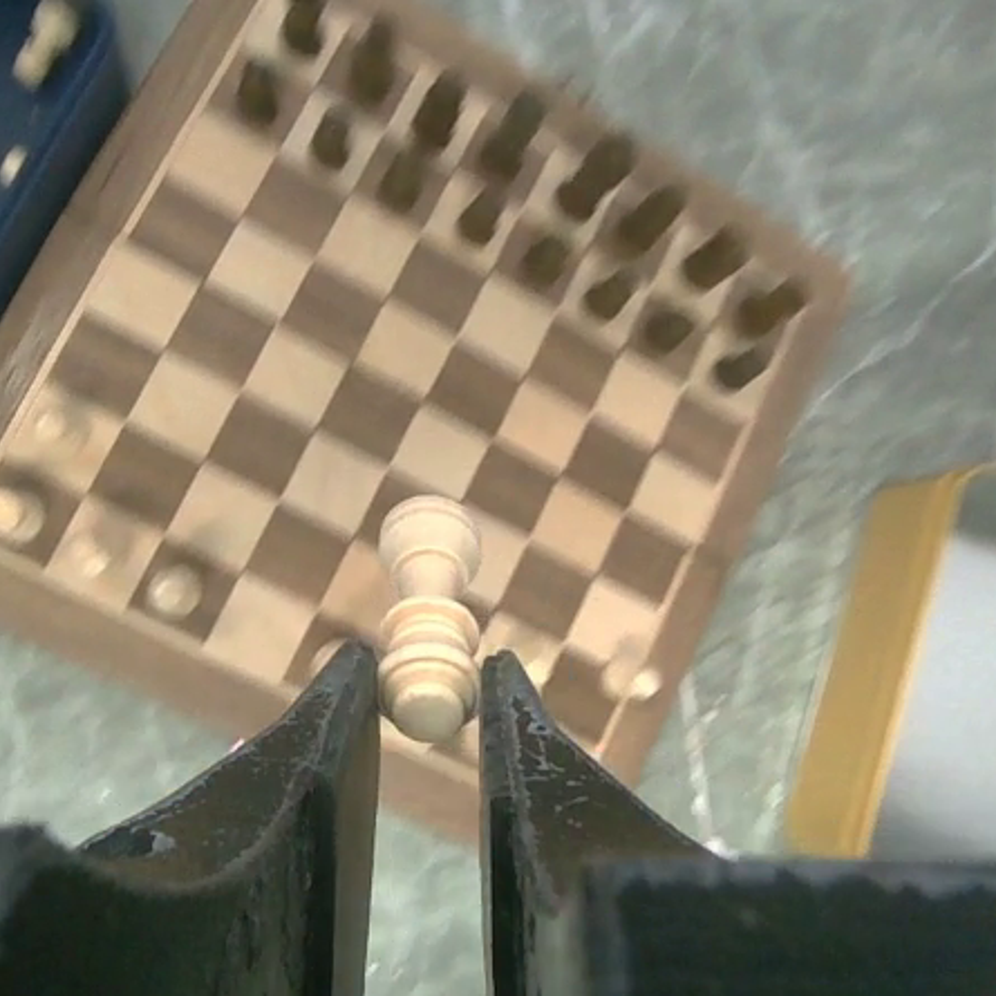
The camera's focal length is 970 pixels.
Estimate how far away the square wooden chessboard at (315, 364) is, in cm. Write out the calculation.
Actual size ≈ 28.8 cm
Edge pixels: (50, 241), (734, 559)
Size in pixels = √((734 - 50)² + (559 - 241)²) = 754 px
Distance = focal length · actual size / size in pixels = 970 · 28.8 / 754 = 37.1 cm
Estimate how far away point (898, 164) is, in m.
0.454
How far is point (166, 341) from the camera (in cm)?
35.2
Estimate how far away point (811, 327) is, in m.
0.411
